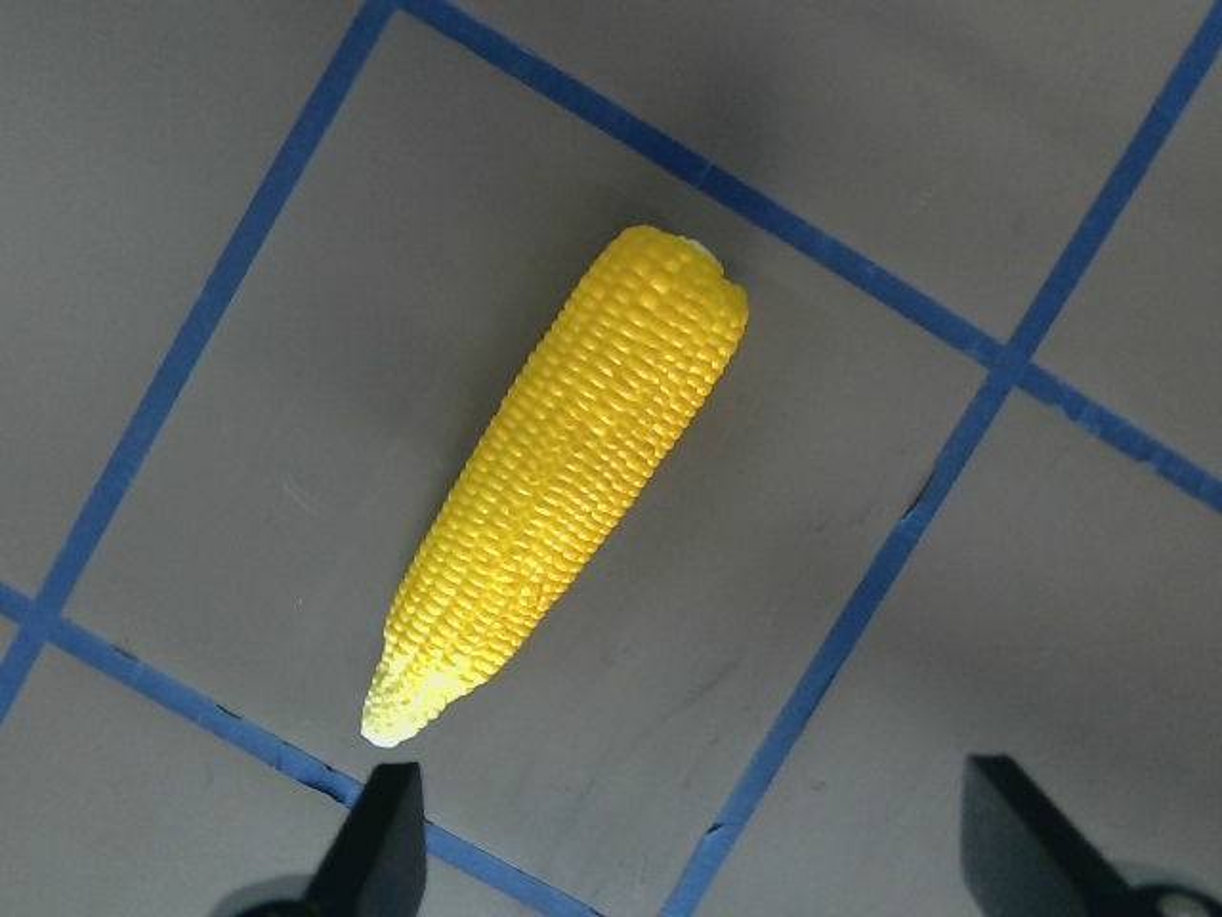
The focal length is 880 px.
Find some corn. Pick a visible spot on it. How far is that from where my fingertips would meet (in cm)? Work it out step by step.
Where the fingertips would meet: pixel (684, 778), depth ≈ 16.0 cm
Corn: pixel (625, 367), depth ≈ 24.9 cm
Ahead = object depth − fingertip depth = 24.9 − 16.0 = 8.9 cm
Right of the fingertips ≈ -1.0 cm
Down from the fingertips ≈ -8.4 cm
Straight-line distance = √(ahead² + right² + down²) = √(8.9² + (-1.0)² + (-8.4)²) = 12.3 cm
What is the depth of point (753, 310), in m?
0.29
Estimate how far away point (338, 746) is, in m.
0.30
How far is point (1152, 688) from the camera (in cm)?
30.7
